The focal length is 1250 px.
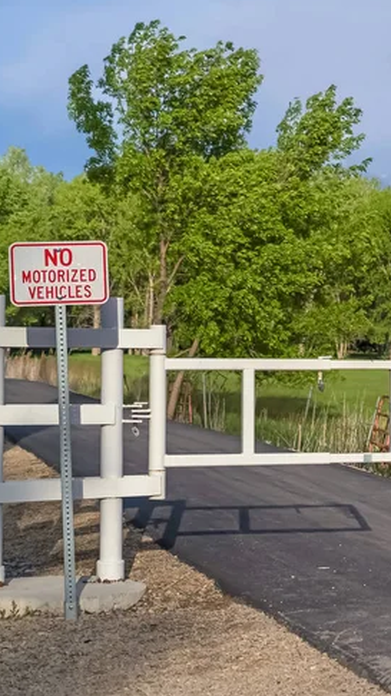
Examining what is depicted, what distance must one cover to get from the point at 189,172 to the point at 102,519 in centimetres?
2126

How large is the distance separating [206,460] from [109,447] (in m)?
0.64

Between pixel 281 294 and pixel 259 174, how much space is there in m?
2.80

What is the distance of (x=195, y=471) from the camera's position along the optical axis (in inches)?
639

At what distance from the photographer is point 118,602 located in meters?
7.81

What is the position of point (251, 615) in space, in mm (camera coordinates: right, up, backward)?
(339, -1619, -7574)

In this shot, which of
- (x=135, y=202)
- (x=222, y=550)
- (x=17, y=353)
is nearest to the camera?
(x=222, y=550)

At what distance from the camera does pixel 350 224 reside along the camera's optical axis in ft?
102

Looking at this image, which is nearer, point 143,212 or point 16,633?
point 16,633

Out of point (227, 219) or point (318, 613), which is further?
point (227, 219)

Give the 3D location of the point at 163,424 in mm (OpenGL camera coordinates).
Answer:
(-202, -492, -8003)

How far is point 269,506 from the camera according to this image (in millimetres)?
12808

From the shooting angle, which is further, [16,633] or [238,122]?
[238,122]

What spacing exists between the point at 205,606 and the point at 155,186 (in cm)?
2382

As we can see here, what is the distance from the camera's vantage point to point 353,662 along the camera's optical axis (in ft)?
20.7

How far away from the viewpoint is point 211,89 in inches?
1189

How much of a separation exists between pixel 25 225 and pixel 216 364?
59.7 metres

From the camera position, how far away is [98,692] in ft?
19.0

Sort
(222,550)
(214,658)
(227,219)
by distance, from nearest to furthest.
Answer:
(214,658) → (222,550) → (227,219)

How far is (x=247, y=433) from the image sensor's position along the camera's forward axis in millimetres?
8070

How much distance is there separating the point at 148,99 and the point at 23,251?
911 inches

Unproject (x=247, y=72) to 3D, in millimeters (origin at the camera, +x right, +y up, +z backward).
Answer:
(1265, 6767, -30550)

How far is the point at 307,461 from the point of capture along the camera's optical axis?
8.29m
